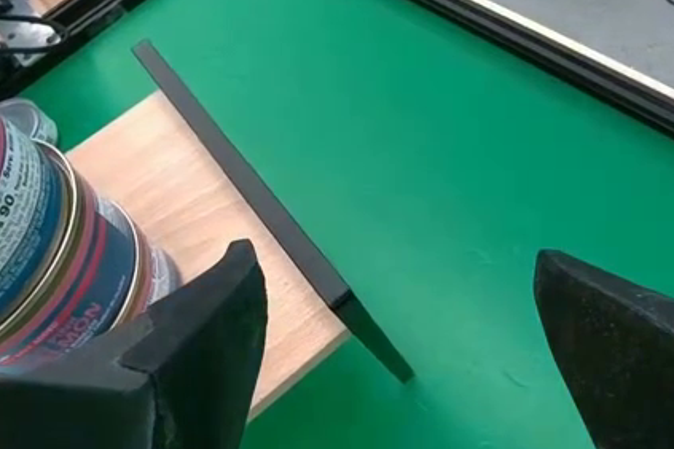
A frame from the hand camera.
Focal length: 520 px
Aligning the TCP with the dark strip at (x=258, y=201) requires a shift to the left.
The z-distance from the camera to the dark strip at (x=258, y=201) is 226 millimetres.
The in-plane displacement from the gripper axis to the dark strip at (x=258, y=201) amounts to 54 millimetres left and 33 millimetres down.
